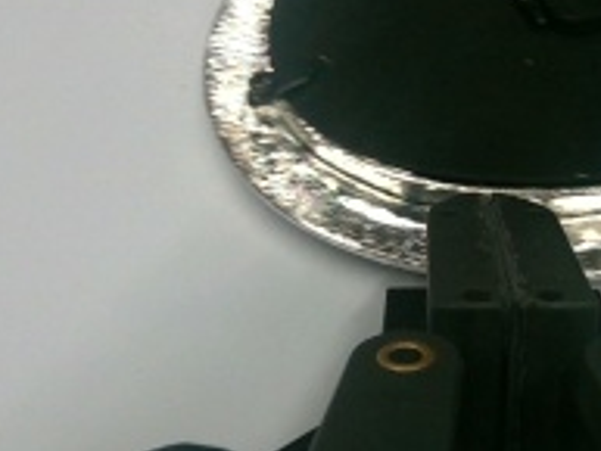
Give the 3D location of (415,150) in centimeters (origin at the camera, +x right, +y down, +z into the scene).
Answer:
(1.8, -1.2, 10.7)

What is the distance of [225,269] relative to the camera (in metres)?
0.123

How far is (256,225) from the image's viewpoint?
12.6cm

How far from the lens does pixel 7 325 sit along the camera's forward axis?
0.126m

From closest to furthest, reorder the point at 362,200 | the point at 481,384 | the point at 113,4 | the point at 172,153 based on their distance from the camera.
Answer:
the point at 481,384
the point at 362,200
the point at 172,153
the point at 113,4

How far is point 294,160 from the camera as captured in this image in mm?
114

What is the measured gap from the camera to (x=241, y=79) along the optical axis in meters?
0.132

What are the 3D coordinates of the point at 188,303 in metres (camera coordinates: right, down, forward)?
(-0.018, 0.013, 0.121)

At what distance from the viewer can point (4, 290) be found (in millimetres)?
130

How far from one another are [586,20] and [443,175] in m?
0.042

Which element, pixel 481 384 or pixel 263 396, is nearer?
pixel 481 384

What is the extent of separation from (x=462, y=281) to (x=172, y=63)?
0.095 metres

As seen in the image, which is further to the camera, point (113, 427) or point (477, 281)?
point (113, 427)

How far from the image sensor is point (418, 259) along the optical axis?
0.330ft

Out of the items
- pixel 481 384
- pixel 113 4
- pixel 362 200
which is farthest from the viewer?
pixel 113 4

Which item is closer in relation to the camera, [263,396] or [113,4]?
[263,396]

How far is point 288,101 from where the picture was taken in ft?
0.397

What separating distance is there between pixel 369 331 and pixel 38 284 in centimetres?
6.0

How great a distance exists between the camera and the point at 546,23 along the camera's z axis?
0.120m

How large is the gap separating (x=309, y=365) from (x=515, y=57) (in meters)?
0.063

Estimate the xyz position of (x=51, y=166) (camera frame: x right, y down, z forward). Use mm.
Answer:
(-46, -11, 143)

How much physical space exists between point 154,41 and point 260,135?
1.87 inches
